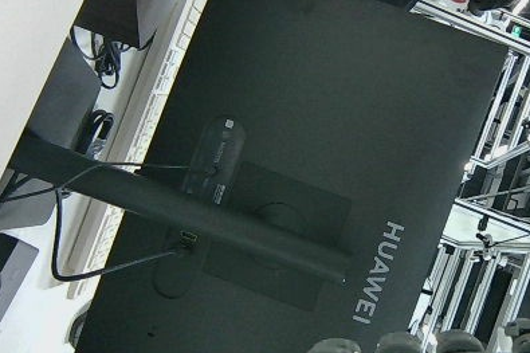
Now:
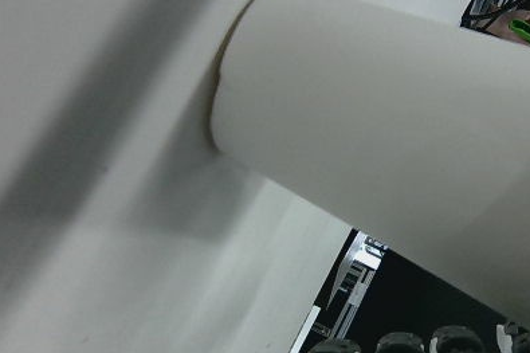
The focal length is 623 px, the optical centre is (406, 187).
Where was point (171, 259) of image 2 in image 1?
out of view
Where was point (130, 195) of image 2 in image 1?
out of view
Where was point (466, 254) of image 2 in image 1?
out of view
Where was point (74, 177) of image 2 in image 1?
out of view
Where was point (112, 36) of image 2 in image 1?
out of view
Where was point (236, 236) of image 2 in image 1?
out of view
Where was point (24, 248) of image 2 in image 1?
out of view
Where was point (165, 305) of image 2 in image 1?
out of view
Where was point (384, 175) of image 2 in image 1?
out of view
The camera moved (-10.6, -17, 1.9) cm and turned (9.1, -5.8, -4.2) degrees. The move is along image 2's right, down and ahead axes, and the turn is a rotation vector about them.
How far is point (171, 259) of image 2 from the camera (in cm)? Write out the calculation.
Same point in image 1: out of view, so can't triangulate
Depth by eye: about 18.4 cm
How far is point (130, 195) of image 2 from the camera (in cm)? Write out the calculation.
Same point in image 1: out of view, so can't triangulate
Depth by eye: about 14.6 cm
